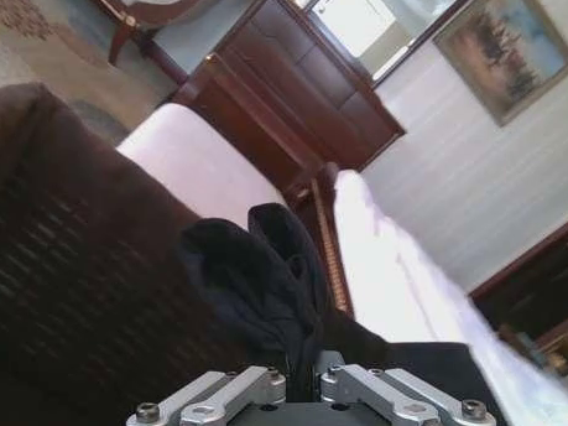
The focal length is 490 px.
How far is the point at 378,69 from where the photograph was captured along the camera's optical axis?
3.308 metres

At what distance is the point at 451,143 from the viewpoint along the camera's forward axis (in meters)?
3.541

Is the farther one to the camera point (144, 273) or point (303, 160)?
point (303, 160)

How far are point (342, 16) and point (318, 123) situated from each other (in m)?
0.744

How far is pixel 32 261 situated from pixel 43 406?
130 mm

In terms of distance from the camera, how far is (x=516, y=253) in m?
3.864

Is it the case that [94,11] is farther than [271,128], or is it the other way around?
[94,11]

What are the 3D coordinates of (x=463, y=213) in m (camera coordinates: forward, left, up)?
(3.736, -1.353, -0.009)

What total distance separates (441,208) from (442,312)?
2.751 m

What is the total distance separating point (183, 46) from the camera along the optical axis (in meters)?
3.182

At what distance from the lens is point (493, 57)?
10.913ft

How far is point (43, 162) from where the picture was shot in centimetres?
29.1

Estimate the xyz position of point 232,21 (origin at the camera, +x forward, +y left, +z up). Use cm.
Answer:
(312.1, 32.7, 118.8)

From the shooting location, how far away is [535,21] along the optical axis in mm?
3248

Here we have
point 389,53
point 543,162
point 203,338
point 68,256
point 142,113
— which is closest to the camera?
point 68,256

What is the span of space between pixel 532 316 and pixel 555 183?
1032 mm

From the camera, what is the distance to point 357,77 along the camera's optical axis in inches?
114.05

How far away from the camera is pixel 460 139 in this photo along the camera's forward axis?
3.530 m

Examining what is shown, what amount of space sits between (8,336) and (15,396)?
5.0 cm

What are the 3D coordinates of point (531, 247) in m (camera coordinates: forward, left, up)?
(3.825, -1.919, -0.268)

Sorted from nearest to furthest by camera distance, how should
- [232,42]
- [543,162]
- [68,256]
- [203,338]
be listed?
[68,256] < [203,338] < [232,42] < [543,162]

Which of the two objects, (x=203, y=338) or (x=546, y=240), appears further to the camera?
(x=546, y=240)

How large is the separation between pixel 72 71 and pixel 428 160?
2.451m
